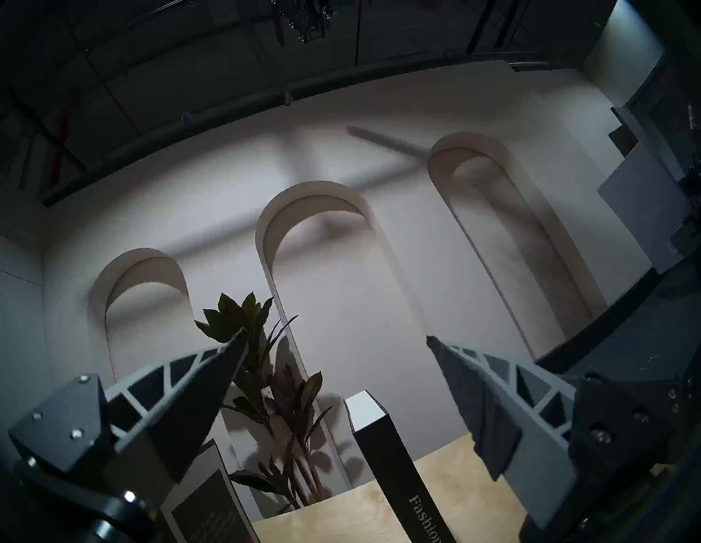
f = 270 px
The point at (499, 57) sits deeper in the scene than the point at (381, 163), by 2 ft.
The distance between the lens and the point at (410, 61) is 7 ft.
The point at (386, 172) is at a depth of 6 ft.
Seen from the camera, the point at (465, 240) lies at a depth of 6 ft.
The point at (381, 163) and the point at (412, 406) are 5 ft apart.
The point at (424, 387) sits 5 ft from the camera.
